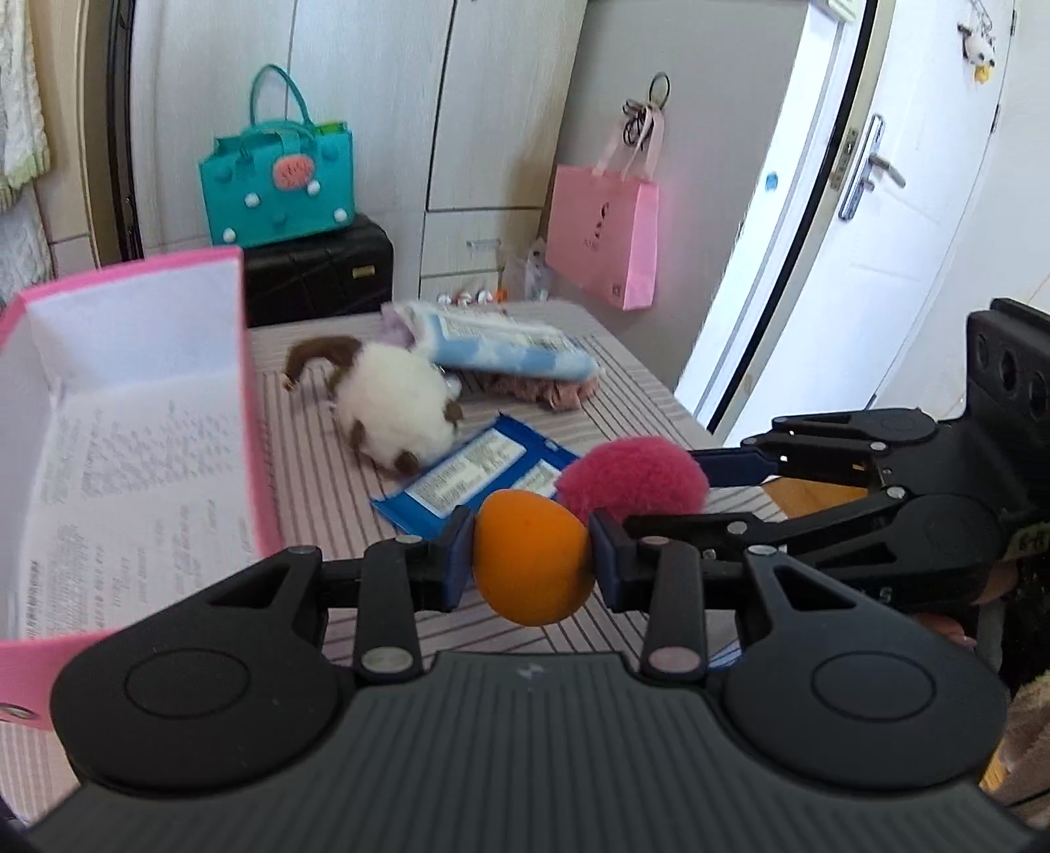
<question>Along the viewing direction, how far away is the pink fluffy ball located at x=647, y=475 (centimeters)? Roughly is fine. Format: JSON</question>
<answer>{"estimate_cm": 19}</answer>
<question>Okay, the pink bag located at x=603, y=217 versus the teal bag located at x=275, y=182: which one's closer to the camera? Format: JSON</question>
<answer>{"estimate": "teal bag"}</answer>
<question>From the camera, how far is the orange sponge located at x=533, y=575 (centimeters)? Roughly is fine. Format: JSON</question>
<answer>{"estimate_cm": 13}</answer>
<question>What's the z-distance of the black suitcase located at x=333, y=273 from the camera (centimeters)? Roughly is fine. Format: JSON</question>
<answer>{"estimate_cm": 90}</answer>
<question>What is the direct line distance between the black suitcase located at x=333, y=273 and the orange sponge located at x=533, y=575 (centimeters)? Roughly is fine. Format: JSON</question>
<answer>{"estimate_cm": 91}</answer>
